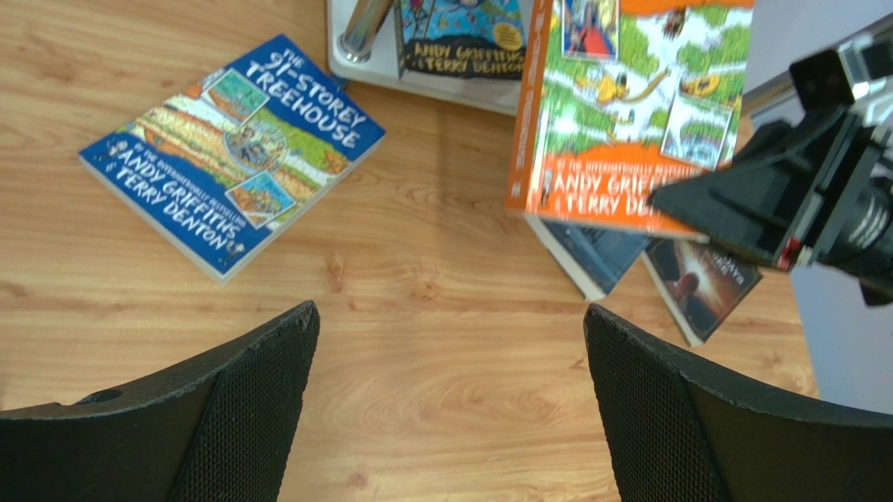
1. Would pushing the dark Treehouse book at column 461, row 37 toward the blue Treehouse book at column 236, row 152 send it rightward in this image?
no
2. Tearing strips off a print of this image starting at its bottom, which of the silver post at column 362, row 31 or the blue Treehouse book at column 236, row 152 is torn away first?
the blue Treehouse book
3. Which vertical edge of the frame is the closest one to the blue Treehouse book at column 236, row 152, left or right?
left
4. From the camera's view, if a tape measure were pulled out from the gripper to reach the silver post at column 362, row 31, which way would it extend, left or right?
left
